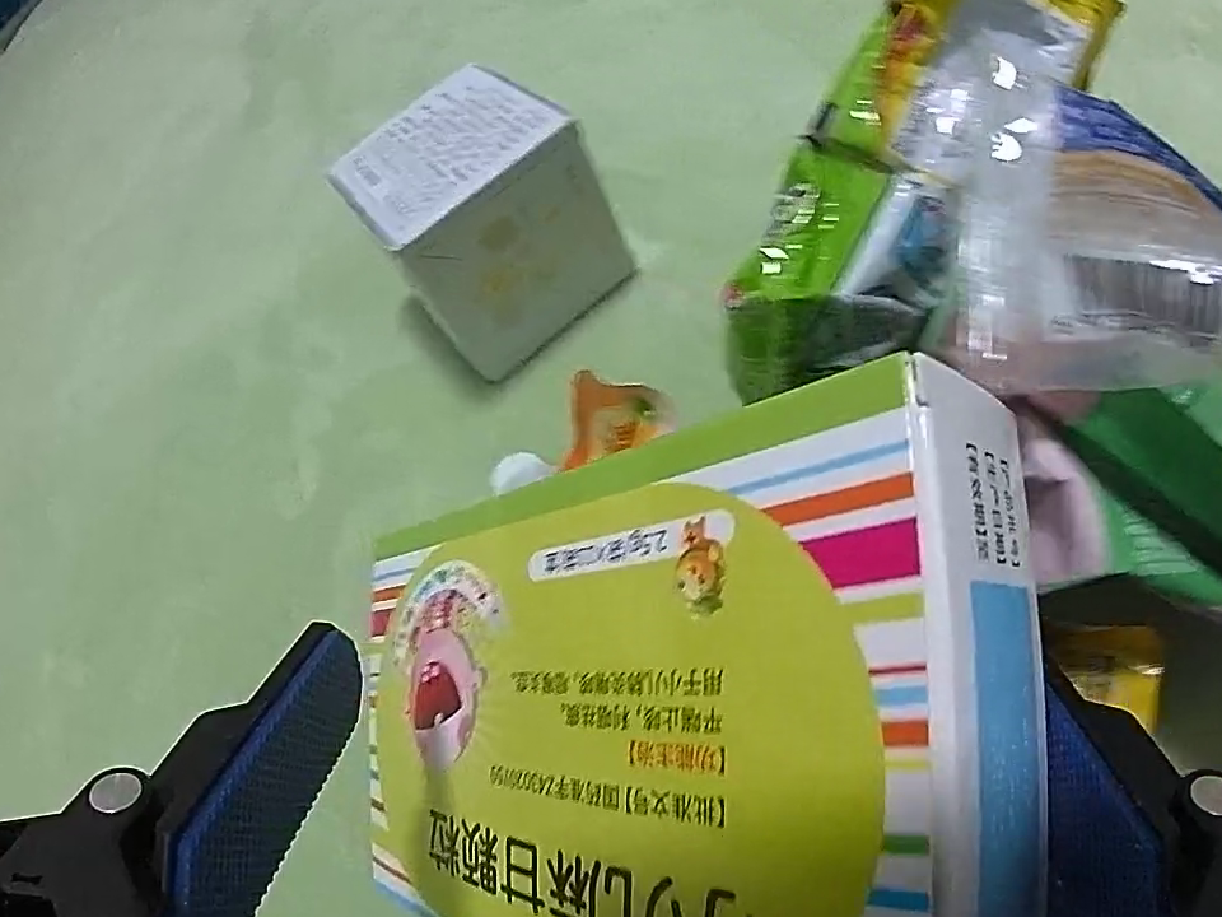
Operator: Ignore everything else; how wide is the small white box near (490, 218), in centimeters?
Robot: 5.6
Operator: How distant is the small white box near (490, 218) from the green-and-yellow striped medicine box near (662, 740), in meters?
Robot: 0.134
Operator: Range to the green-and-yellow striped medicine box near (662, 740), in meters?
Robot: 0.091
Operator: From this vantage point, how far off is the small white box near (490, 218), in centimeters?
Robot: 18.3
